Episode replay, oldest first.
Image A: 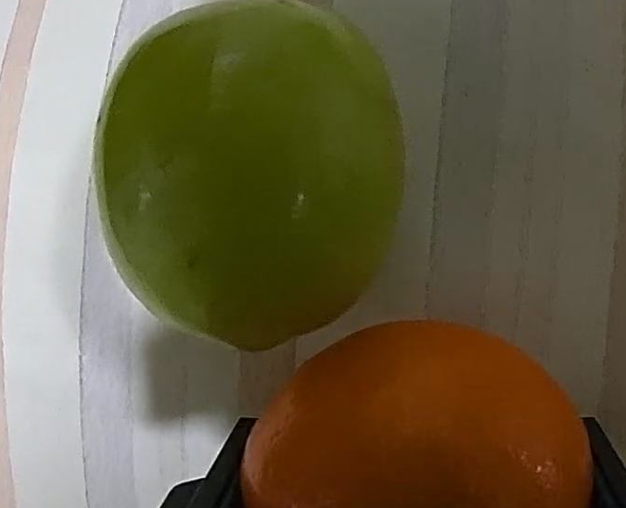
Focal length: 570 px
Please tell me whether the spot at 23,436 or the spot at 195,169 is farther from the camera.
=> the spot at 23,436
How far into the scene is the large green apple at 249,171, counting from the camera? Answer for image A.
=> 8.0 cm
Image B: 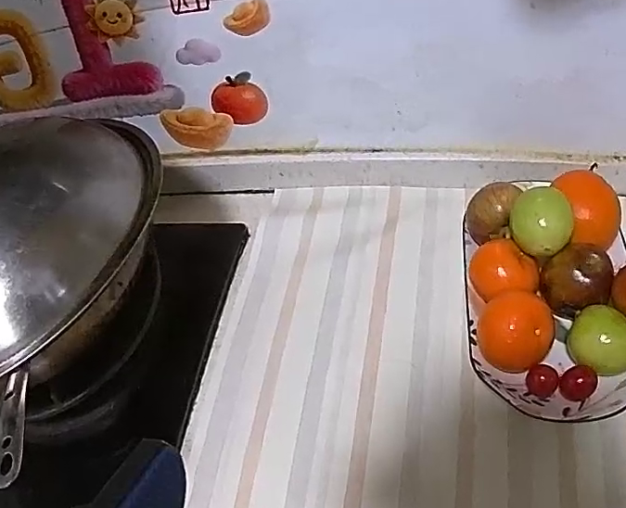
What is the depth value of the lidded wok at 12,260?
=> 38.0 cm
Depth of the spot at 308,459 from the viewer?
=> 43.3 cm
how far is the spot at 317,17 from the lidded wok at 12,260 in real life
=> 34.7 cm
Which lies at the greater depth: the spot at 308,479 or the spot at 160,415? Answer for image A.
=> the spot at 160,415
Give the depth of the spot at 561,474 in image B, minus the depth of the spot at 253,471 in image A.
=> 29.2 cm
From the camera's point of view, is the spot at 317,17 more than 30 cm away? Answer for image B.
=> yes
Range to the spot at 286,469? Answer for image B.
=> 43.0 cm
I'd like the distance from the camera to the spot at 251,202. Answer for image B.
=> 65.6 cm
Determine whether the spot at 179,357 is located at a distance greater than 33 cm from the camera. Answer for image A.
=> no
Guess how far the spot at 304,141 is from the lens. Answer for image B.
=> 63.1 cm
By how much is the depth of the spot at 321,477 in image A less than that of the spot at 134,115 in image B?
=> 55.7 cm
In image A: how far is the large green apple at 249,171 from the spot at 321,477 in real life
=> 4.7 cm
